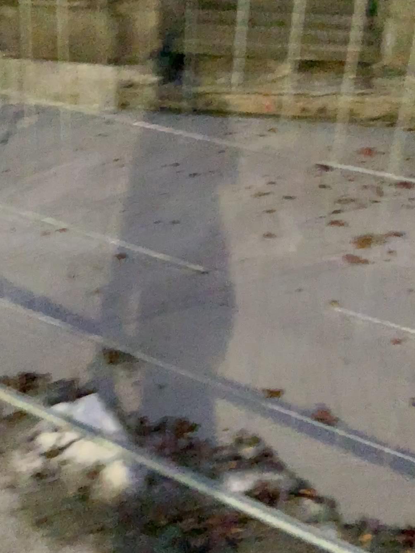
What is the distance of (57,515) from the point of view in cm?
186

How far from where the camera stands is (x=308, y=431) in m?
2.26

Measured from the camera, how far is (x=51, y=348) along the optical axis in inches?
105

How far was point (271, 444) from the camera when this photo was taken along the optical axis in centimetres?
219

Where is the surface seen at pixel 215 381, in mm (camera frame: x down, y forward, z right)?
(401, 2495, 31)

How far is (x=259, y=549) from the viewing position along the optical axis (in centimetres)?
179

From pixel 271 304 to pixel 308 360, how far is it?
0.47 meters

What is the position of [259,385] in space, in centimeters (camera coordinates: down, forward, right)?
(41, 249, 20)

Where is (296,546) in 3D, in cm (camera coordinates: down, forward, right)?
(74, 180, 24)

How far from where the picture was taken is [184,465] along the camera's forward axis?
2.03m

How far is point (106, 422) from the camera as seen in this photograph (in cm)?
219

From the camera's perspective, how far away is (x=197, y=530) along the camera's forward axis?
6.02 feet

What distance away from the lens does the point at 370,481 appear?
2.04 metres
